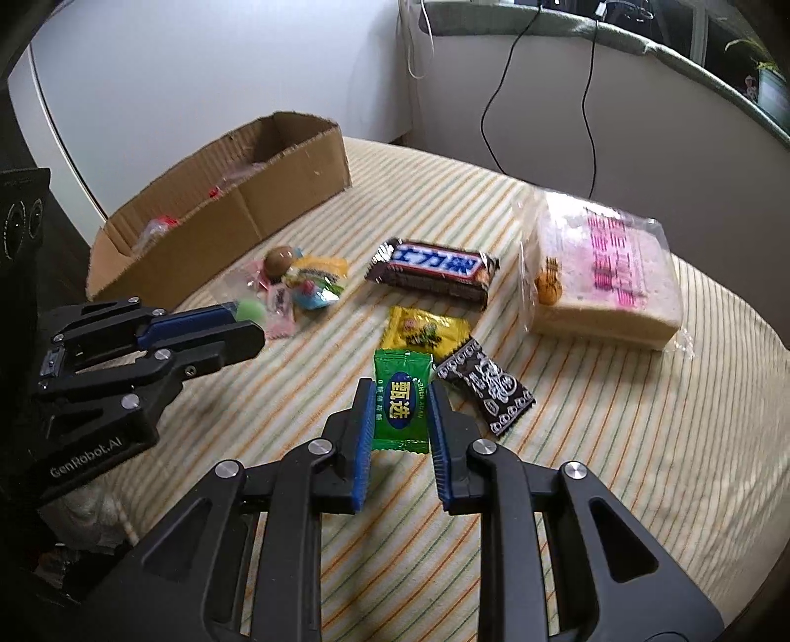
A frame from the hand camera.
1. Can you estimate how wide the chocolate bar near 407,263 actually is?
About 2.9 centimetres.
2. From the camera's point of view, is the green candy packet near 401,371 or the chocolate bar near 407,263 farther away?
The chocolate bar.
